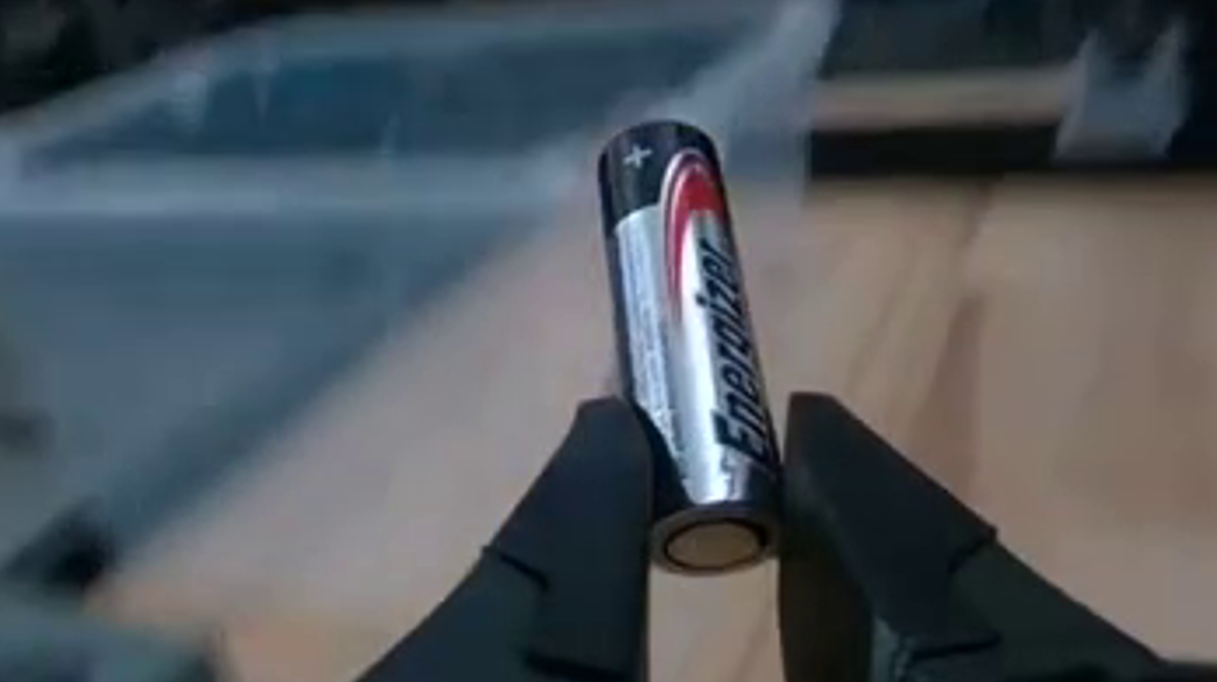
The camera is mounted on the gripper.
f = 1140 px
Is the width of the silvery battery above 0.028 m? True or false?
False.

